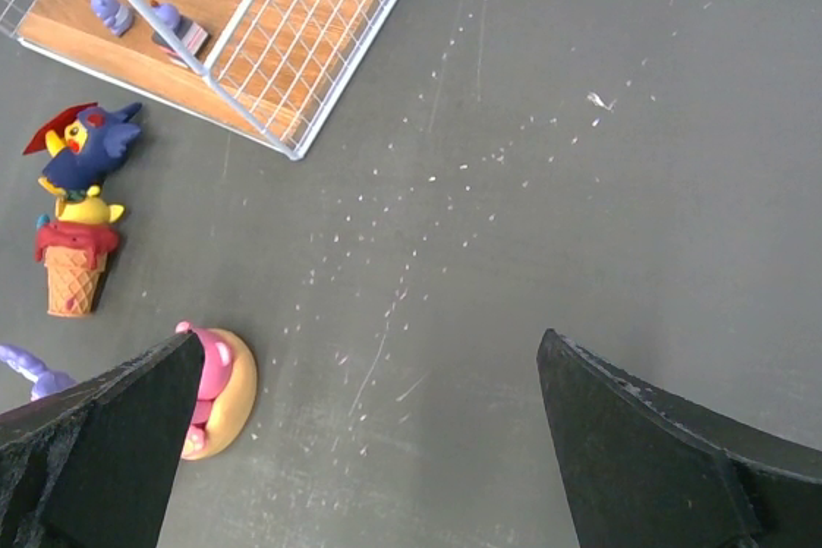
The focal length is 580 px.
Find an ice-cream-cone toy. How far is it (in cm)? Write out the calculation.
Pixel: (72, 249)
Edge pixels: (72, 317), (79, 223)
Span in pixels = sqrt((79 - 72)^2 + (317 - 223)^2) = 94 px
Real span: about 5.3 cm
Distance from the camera = focal length * real span / span in pixels = 580 * 5.3 / 94 = 32.7 cm
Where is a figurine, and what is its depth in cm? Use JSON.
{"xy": [112, 13], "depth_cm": 36.7}
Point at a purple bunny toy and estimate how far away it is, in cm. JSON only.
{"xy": [47, 377], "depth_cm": 24.1}
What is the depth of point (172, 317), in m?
0.31
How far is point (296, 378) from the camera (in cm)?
27.2
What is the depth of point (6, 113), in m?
0.43
